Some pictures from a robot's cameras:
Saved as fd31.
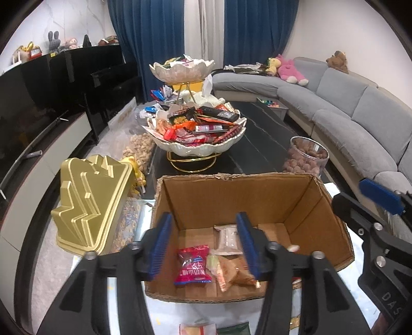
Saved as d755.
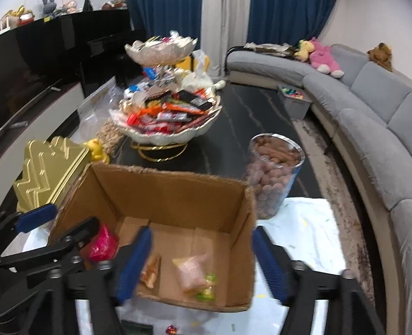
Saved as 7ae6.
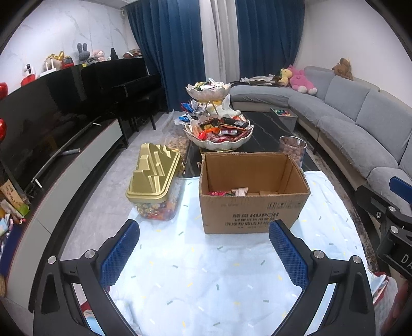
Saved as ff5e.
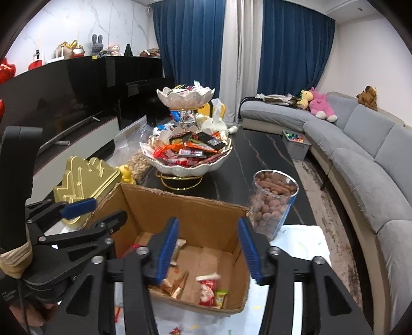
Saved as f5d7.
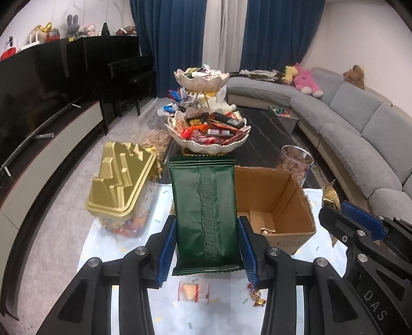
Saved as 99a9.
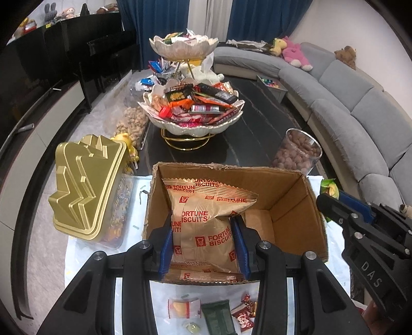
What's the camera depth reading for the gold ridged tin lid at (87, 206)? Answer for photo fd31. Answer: 19.0 centimeters.
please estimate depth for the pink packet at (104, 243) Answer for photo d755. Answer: Roughly 23.6 centimeters.
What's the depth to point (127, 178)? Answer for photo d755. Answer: Somewhere near 24.3 centimeters.
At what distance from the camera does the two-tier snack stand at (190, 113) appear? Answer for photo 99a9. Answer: Depth: 35.3 centimeters.
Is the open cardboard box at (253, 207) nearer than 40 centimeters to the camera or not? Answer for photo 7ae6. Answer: yep
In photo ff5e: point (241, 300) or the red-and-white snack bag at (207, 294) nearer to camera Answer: Closer: point (241, 300)
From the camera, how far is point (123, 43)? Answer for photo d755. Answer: The camera is 149.6 centimeters from point (123, 43).
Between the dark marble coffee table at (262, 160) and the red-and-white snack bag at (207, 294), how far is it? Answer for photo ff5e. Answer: Just about 55.7 centimeters.
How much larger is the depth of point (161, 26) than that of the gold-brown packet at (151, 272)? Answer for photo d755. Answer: I'd say 154.8 centimeters.
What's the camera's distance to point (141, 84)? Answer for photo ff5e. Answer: 144.2 centimeters.
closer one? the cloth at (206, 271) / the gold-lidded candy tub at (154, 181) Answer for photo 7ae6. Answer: That's the cloth.
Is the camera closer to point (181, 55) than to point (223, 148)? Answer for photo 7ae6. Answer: nope
